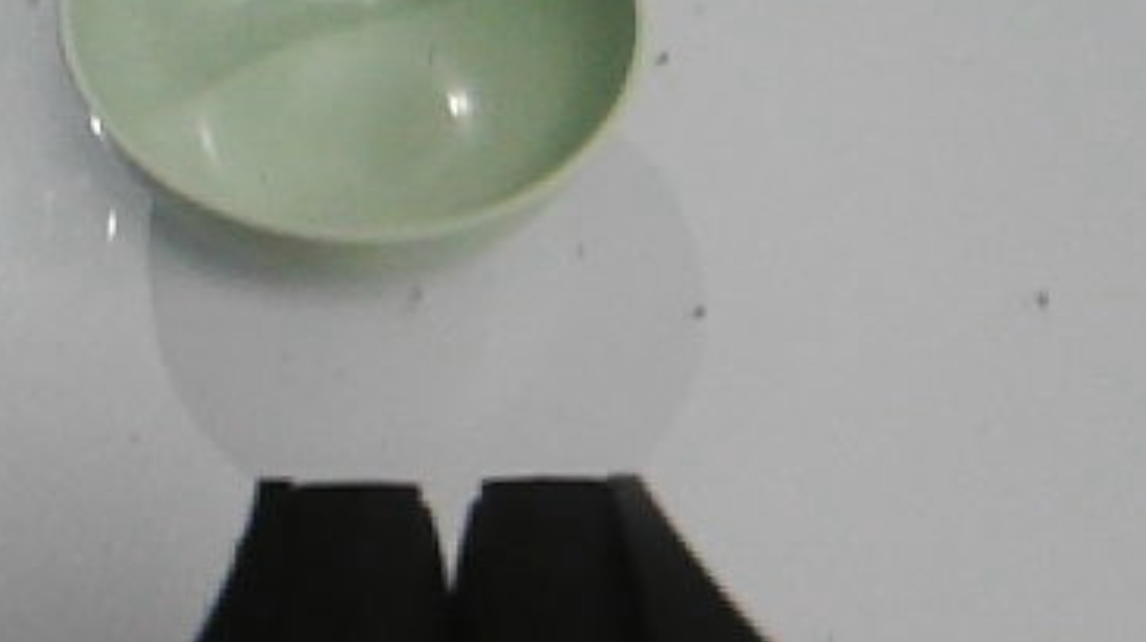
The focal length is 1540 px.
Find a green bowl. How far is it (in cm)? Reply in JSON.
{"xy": [352, 14], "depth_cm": 42.9}
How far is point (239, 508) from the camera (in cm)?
34.6
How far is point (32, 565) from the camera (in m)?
0.34
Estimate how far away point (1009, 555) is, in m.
0.35
